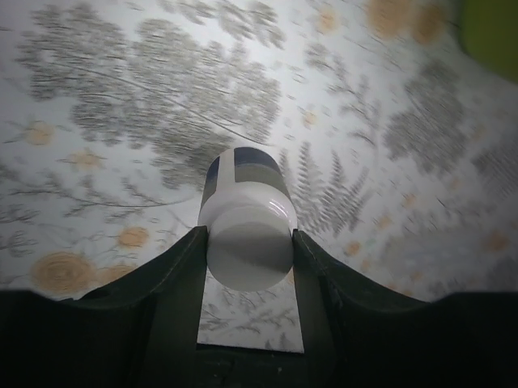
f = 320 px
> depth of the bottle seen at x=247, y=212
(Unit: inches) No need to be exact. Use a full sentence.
The bottle seen at x=247, y=212 lies at roughly 5 inches from the camera.
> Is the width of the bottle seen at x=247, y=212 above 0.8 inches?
yes
